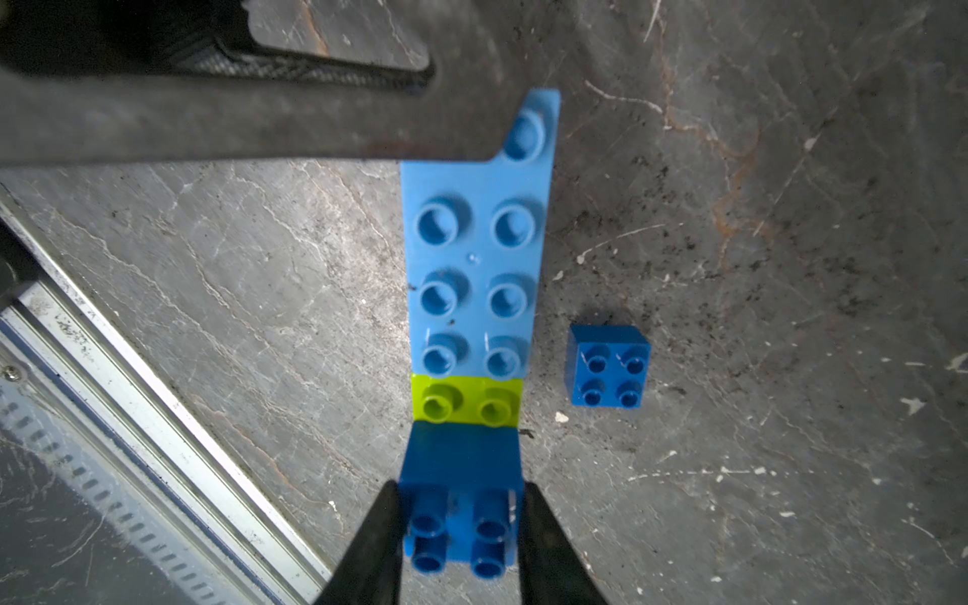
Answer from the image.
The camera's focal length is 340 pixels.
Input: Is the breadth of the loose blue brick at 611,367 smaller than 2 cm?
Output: no
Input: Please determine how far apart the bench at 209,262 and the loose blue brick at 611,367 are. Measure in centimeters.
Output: 20.4 cm
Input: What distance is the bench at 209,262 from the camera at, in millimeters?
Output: 175 mm
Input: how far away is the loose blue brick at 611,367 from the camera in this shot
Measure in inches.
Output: 6.0 in
